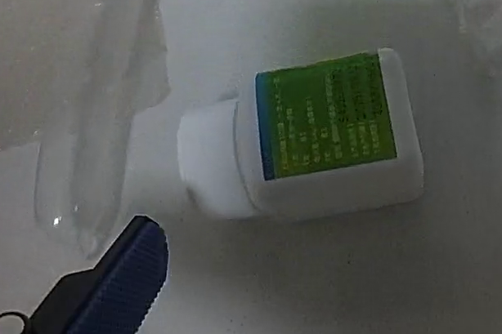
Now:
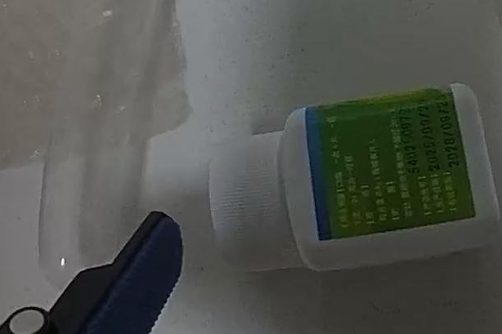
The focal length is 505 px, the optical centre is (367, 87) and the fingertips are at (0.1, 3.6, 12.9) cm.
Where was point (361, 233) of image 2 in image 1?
[299, 173]
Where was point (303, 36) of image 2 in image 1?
[268, 23]
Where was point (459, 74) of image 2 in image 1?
[390, 44]
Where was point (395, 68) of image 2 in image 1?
[346, 48]
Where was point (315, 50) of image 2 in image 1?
[278, 35]
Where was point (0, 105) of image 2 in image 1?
[3, 94]
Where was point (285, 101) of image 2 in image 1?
[251, 80]
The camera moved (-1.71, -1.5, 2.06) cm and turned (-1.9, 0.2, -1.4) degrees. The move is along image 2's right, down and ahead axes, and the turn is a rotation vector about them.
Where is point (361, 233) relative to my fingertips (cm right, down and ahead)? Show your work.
Same point in image 1: (299, 173)
Lens distortion: small
Corrected for the turn = (299, 173) rotated by (1.9, -0.2, 1.4) degrees = (296, 154)
Parallax in y = 154 - 233 = -79 px
Pixels from centre = 154 - 87 = 67 px
Depth = (focal length * move down - pixels from centre * move ahead) / parallax = (505 * (-1.5) - 67 * 2.06) / (-79) = (-757.5 - 138.02) / (-79) = -895.52 / (-79) = 11.3 cm
Right of the camera = (x - centre x) * depth / focal length = (361 - 367) * 11.3 / 505 = -0.1 cm
Down from the camera = (y - centre y) * depth / focal length = (233 - 87) * 11.3 / 505 = 3.3 cm
From the fingertips = (right, down, depth) - fingertips = (-0.1, 3.3, 11.3) - (0.1, 3.6, 12.9) = (-0.2, -0.3, -1.6) cm
Between the fingers? yes
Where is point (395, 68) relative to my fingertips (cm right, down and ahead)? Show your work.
Same point in image 1: (346, 48)
Lens distortion: small
Corrected for the turn = (346, 48) rotated by (1.9, -0.2, 1.4) degrees = (345, 31)
Parallax in x = 345 - 395 = -50 px
Pixels from centre = 345 - 367 = -22 px
Depth = (focal length * move right - pixels from centre * move ahead) / parallax = (505 * (-1.71) - (-22) * 2.06) / (-50) = (-863.55 - (-45.32)) / (-50) = -818.23 / (-50) = 16.4 cm
Right of the camera = (x - centre x) * depth / focal length = (395 - 367) * 16.4 / 505 = 0.9 cm
Down from the camera = (y - centre y) * depth / focal length = (68 - 87) * 16.4 / 505 = -0.6 cm
From the fingertips = (right, down, depth) - fingertips = (0.9, -0.6, 16.4) - (0.1, 3.6, 12.9) = (0.8, -4.2, 3.5) cm
Between the fingers? no
